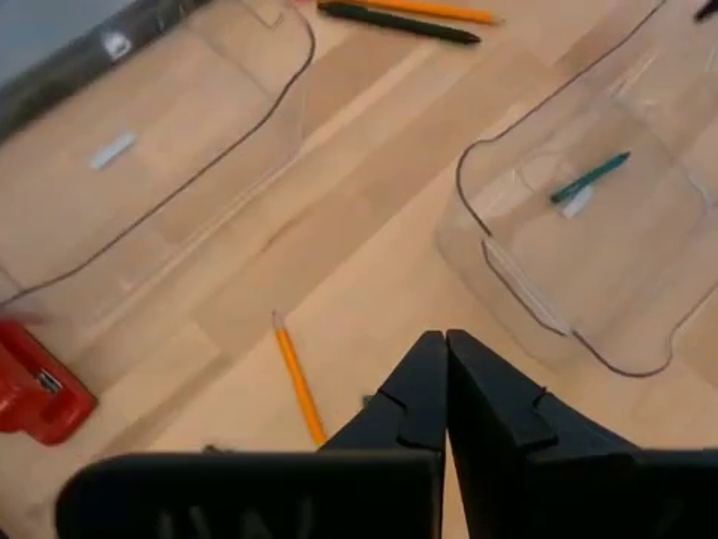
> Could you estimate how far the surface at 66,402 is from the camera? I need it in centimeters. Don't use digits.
Thirty-two centimetres.
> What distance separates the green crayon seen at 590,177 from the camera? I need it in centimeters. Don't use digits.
Forty centimetres.
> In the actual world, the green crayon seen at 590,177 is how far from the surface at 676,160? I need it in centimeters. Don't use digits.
Nine centimetres.
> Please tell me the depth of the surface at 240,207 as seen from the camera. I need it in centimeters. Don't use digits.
Thirty-eight centimetres.
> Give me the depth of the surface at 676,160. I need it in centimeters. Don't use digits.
Forty-two centimetres.
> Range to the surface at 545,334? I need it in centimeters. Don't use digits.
Thirty-seven centimetres.
